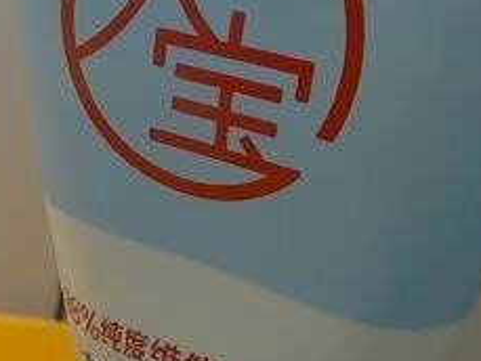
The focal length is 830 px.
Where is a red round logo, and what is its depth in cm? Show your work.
Location: (211, 150)
Edge pixels: (61, 25), (364, 25)
Size in pixels = 364 - 61 = 303 px
Physical size ≈ 3.0 cm
Distance = focal length × physical size / size in pixels = 830 × 3.0 / 303 = 8.2 cm
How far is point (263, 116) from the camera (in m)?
0.082
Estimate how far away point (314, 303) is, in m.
0.093
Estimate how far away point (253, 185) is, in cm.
8.7
